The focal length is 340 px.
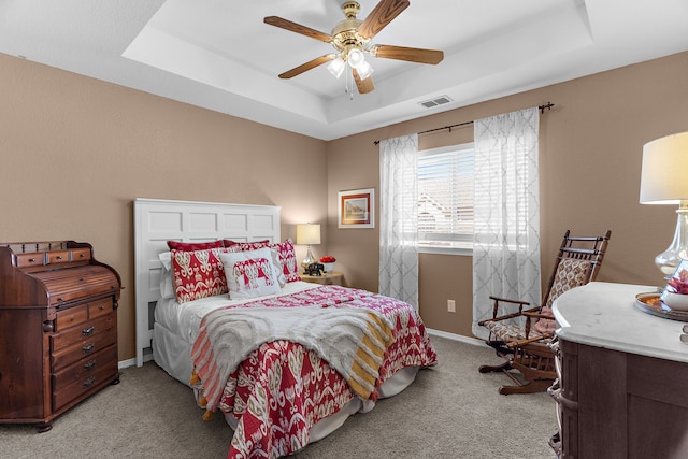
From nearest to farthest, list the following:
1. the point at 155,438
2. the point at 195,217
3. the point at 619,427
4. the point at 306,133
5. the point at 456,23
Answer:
1. the point at 619,427
2. the point at 155,438
3. the point at 456,23
4. the point at 195,217
5. the point at 306,133

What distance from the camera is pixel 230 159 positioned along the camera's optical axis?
12.8 feet

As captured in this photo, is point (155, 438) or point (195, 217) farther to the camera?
point (195, 217)

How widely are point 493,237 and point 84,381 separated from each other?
3.65m

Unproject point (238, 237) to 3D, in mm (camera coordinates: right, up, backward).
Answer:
(-1216, -86, -3867)

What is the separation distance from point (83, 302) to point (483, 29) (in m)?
3.73

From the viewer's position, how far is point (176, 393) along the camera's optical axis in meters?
2.55

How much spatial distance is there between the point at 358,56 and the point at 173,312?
2.44 m

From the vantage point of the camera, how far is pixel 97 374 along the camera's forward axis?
251 centimetres

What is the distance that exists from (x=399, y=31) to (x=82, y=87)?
2719mm

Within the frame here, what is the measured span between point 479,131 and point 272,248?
2.48m

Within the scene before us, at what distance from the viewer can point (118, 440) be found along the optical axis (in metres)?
2.00

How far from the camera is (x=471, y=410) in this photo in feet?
7.52

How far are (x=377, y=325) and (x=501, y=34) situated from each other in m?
2.60

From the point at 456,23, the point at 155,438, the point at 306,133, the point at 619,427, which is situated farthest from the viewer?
the point at 306,133

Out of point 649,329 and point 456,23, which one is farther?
point 456,23

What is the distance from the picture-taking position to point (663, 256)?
1.30 meters

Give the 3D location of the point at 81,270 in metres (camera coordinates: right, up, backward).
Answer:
(-1.98, -0.31, -2.54)

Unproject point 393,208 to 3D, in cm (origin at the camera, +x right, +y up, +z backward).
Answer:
(62, 27, -416)

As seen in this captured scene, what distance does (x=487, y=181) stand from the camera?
136 inches

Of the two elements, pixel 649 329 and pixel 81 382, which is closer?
pixel 649 329

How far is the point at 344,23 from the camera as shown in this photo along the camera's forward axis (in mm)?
2254

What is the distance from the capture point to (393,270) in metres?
4.15
